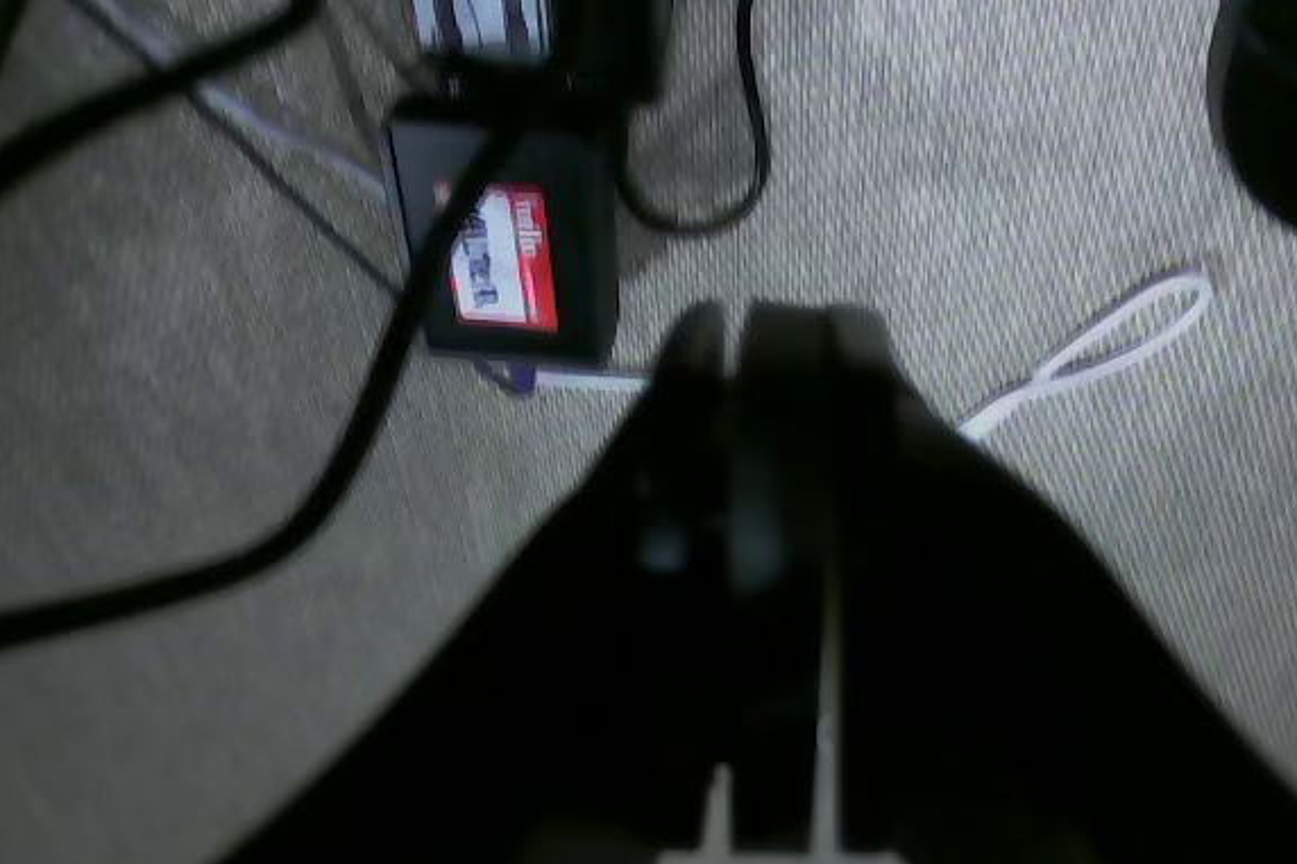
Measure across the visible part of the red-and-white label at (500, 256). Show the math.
Real size ≈ 7.0 cm
Opposite edges: (494, 186), (506, 324)
Size in the image = √((506 − 494)² + (324 − 186)²) = 139 px
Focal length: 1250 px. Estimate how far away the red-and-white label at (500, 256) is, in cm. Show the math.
Distance from the camera = focal length × real size / size in the image = 1250 × 7.0 / 139 = 62.9 cm
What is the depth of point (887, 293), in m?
0.711
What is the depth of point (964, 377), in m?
0.754
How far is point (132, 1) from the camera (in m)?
0.607
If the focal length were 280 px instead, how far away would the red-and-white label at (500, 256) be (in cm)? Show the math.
Distance from the camera = focal length × real size / size in the image = 280 × 7.0 / 139 = 14.1 cm
